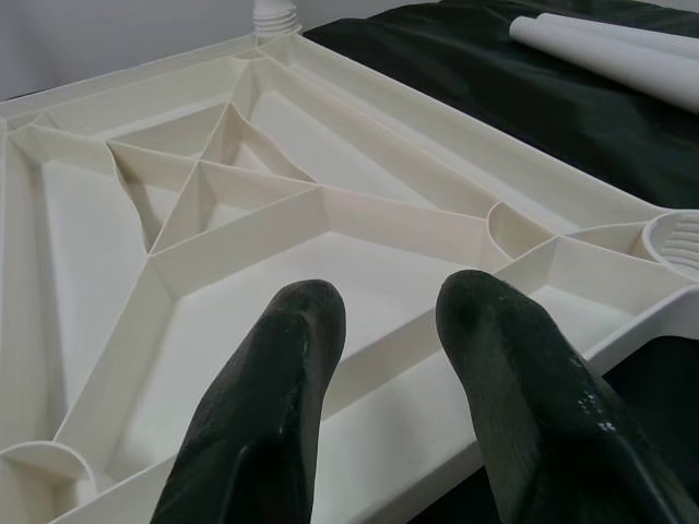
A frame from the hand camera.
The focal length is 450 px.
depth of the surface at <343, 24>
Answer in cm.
60.0
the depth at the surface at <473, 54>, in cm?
47.8
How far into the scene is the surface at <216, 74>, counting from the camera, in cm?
44.7
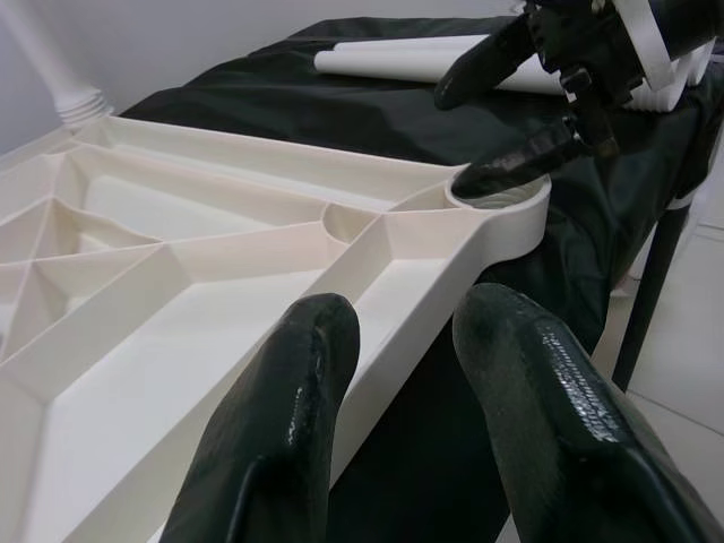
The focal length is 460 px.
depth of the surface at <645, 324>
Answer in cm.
72.3
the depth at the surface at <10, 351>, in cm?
23.8
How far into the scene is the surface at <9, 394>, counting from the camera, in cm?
22.0
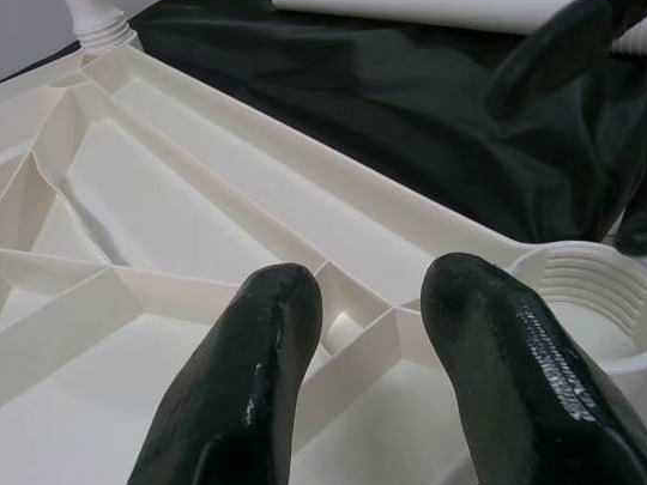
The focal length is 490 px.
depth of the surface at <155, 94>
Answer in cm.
41.0
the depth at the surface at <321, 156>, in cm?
26.1
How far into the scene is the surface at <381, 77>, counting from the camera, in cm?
37.2
